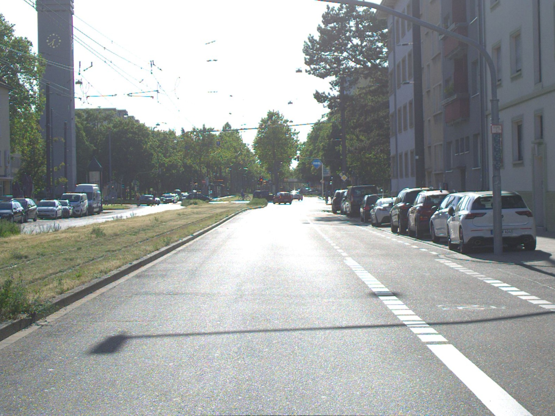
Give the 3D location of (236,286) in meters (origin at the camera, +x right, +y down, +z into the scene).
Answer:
(-0.66, 1.25, 19.14)

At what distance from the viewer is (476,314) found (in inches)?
572

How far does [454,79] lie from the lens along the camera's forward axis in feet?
200

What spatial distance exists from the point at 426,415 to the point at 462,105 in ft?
157

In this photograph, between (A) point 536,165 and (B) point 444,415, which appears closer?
(B) point 444,415

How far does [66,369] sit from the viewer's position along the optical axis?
10319 millimetres

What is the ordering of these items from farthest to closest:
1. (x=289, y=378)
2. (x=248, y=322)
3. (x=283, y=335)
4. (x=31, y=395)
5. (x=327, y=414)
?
(x=248, y=322), (x=283, y=335), (x=289, y=378), (x=31, y=395), (x=327, y=414)

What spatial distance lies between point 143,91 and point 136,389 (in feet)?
132

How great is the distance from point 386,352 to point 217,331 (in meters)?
2.41

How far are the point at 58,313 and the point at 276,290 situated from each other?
4798 millimetres

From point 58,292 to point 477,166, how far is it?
39034mm

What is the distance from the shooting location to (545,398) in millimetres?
8706

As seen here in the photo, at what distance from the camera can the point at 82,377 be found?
991cm

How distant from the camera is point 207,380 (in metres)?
9.68

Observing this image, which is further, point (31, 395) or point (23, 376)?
point (23, 376)

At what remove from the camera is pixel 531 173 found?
139ft

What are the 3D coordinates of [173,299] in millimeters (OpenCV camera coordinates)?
(-1487, 1307, 17070)

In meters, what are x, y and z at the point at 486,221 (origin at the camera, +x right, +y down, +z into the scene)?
(4.84, 0.31, 27.56)

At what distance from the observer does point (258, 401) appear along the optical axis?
8.73m

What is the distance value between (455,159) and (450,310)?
153ft

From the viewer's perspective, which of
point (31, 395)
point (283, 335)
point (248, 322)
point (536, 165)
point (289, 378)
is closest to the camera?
point (31, 395)

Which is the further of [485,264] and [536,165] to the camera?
[536,165]

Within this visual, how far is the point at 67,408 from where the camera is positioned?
27.9 ft
